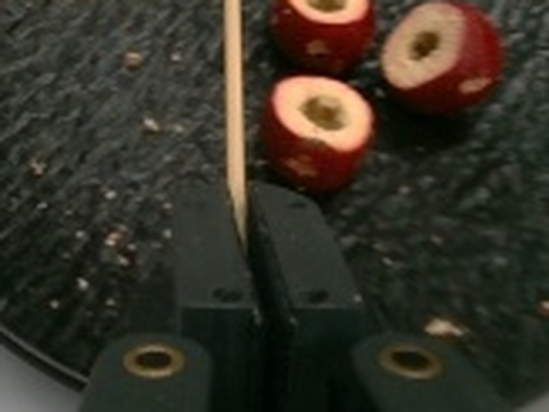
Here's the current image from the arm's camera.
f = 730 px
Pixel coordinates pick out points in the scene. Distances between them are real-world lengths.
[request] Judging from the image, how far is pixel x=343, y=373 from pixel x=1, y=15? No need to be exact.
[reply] 17 cm
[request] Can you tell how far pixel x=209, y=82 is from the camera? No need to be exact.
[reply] 21 cm
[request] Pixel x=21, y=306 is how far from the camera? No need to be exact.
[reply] 14 cm
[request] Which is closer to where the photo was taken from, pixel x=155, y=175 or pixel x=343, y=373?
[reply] pixel x=343, y=373
